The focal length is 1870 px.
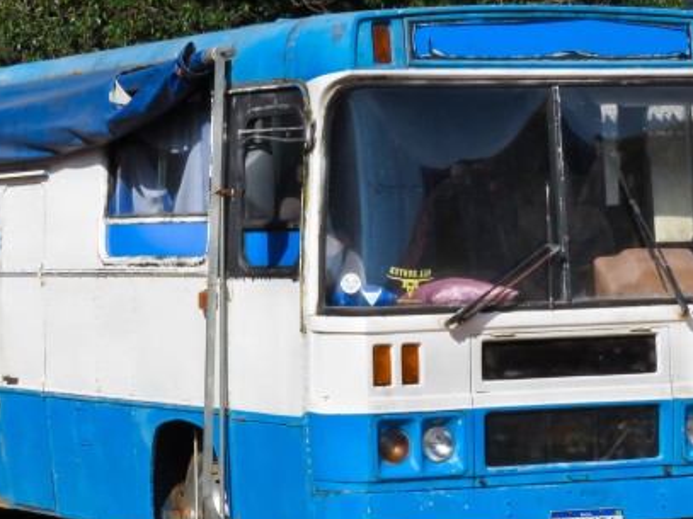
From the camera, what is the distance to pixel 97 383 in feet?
33.3

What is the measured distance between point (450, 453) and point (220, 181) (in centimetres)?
175

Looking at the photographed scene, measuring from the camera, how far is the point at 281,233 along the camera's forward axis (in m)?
8.51

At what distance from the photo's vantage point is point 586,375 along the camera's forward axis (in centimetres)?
852

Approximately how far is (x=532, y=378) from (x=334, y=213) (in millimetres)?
1176

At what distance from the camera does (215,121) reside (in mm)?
8933

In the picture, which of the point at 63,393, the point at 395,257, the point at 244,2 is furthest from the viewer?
the point at 244,2

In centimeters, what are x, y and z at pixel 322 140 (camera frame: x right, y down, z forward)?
(-10, -52, 821)

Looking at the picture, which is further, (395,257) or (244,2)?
(244,2)

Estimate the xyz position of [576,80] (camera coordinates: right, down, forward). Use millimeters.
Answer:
(1047, -815, 8595)

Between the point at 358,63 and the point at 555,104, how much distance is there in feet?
3.21

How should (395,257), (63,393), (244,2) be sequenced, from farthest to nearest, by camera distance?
(244,2) > (63,393) > (395,257)

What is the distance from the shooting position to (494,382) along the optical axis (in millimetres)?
8352

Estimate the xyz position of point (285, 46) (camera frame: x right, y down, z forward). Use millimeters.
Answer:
(-280, -970, 8538)

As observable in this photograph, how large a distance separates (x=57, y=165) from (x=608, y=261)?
346 cm

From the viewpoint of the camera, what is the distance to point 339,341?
813cm

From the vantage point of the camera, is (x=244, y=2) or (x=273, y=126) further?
(x=244, y=2)

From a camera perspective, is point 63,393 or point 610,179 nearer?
point 610,179

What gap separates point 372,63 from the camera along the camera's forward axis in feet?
27.0

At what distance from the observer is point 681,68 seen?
29.1 ft

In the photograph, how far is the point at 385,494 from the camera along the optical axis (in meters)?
8.11

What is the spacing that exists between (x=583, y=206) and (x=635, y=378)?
2.70ft

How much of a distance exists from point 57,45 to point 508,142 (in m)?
10.5
